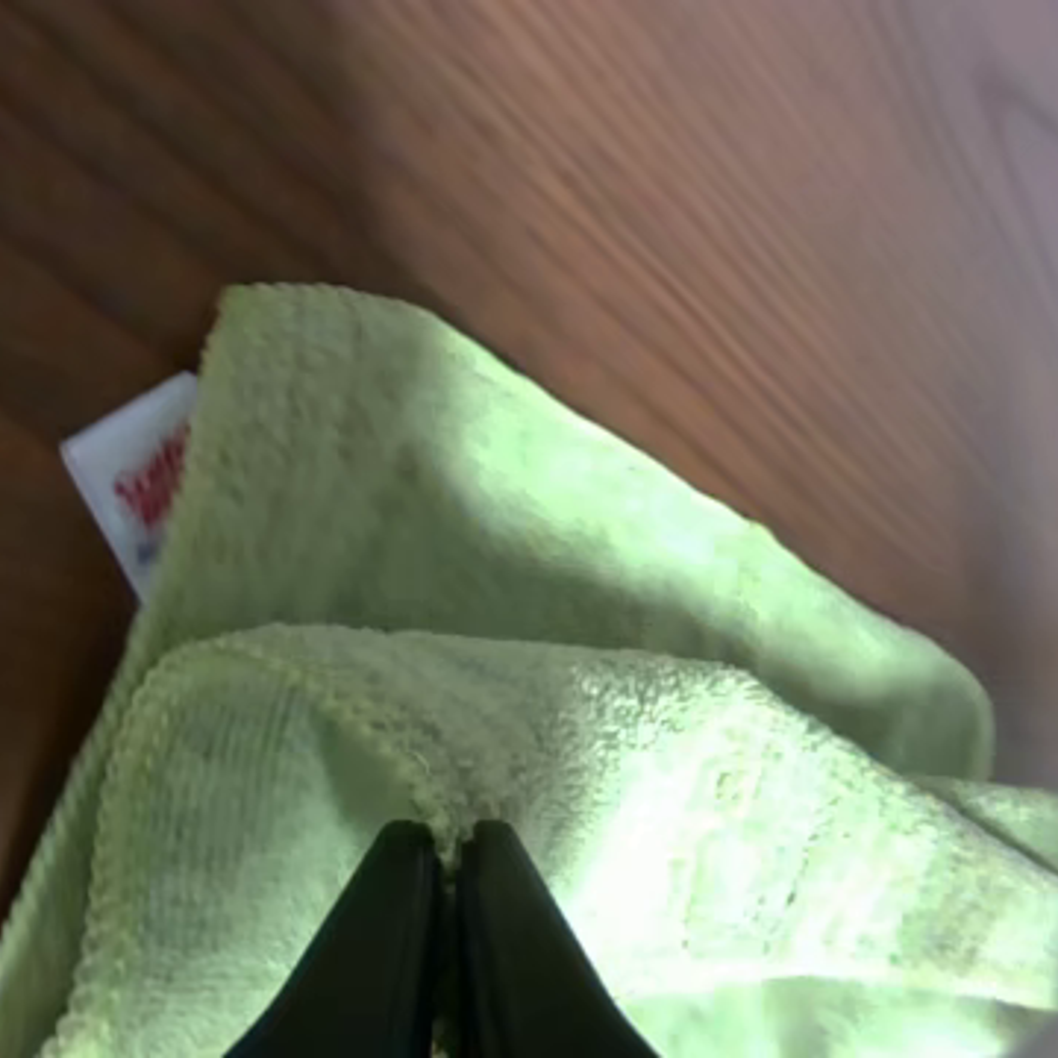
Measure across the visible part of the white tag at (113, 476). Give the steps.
Actual size ≈ 1.4 cm
Edges: (67, 468), (174, 488)
Size in pixels = √((174 − 67)² + (488 − 468)²) = 109 px
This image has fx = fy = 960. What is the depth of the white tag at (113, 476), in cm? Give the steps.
Distance from the camera = focal length × actual size ÷ size in pixels = 960 × 1.4 ÷ 109 = 12.3 cm
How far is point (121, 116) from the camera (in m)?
0.123
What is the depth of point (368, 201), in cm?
15.1
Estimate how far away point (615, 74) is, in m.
0.190
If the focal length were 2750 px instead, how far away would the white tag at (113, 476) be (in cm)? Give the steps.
Distance from the camera = focal length × actual size ÷ size in pixels = 2750 × 1.4 ÷ 109 = 35.3 cm
